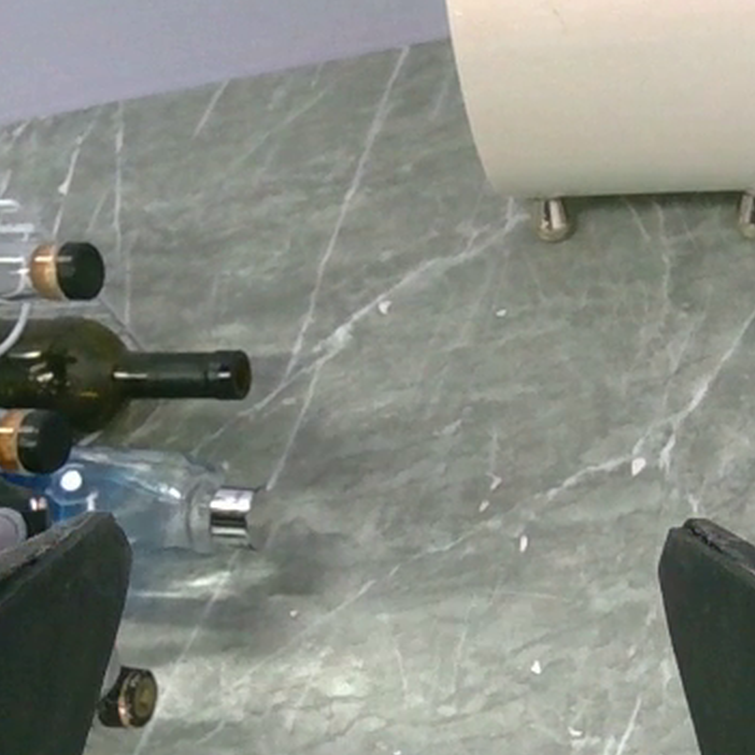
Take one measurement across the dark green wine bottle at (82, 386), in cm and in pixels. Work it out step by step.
True span ≈ 6.4 cm
Endpoints: (74, 427), (96, 322)
Span in pixels = sqrt((96 - 74)^2 + (427 - 322)^2) = 107 px
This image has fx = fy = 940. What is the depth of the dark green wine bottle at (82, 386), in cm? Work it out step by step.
Distance from the camera = focal length * true span / span in pixels = 940 * 6.4 / 107 = 56.2 cm
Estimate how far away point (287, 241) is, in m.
0.646
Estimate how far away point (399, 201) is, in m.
0.642
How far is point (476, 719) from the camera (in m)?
0.456
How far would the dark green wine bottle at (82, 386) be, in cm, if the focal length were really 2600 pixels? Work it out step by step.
Distance from the camera = focal length * true span / span in pixels = 2600 * 6.4 / 107 = 155.5 cm
